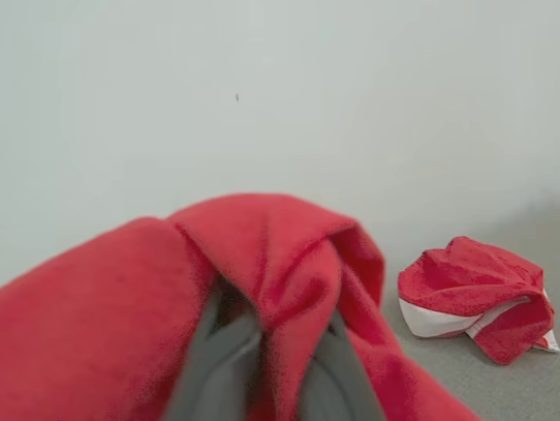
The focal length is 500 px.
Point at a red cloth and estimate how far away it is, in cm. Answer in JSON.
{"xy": [464, 277], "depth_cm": 58.3}
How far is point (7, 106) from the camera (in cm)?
44.9
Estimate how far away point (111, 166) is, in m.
0.53
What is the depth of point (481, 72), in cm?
92.5
